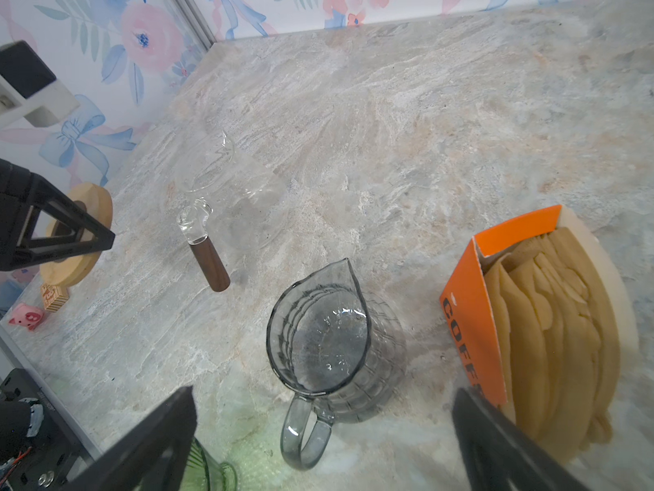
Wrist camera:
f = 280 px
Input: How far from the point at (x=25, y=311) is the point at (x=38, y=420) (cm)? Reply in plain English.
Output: They're about 17.1 cm apart.
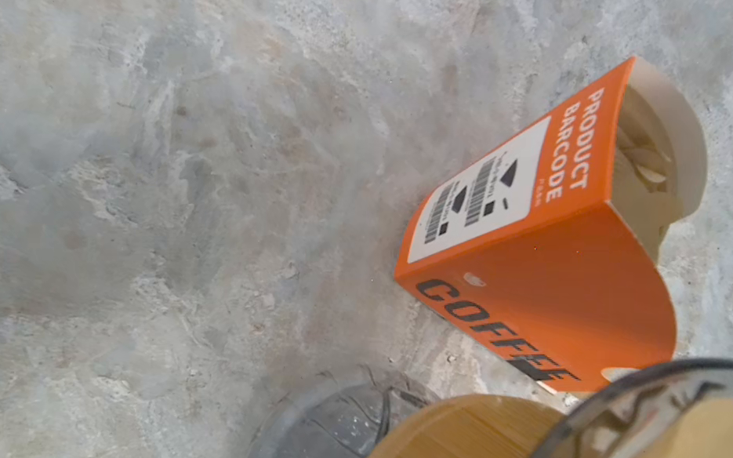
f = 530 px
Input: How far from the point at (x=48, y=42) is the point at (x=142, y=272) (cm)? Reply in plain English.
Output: They're about 10.2 cm apart.
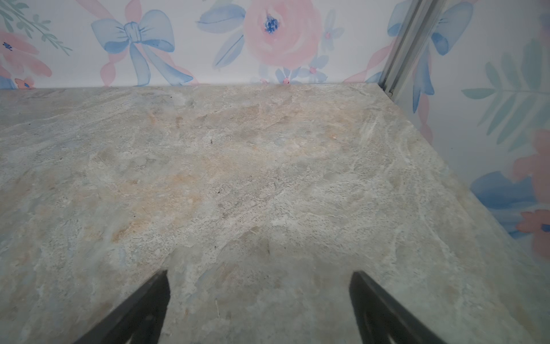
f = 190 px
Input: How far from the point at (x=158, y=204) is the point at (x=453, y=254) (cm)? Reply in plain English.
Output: They're about 29.3 cm apart.
